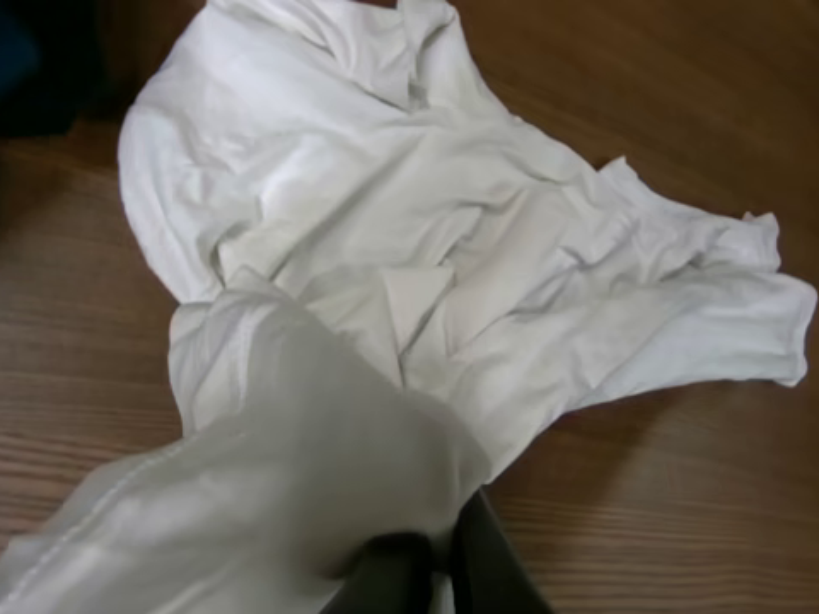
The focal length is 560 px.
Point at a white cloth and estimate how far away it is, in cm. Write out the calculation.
Location: (538, 292)
Endpoints: (162, 70), (733, 380)
Size in pixels = √((733 − 162)² + (380 − 70)²) = 650 px
True size ≈ 44.8 cm
Distance from the camera = focal length × true size / size in pixels = 560 × 44.8 / 650 = 38.6 cm
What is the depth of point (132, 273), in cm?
27.9
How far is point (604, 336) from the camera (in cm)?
38.2
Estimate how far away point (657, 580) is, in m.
0.424
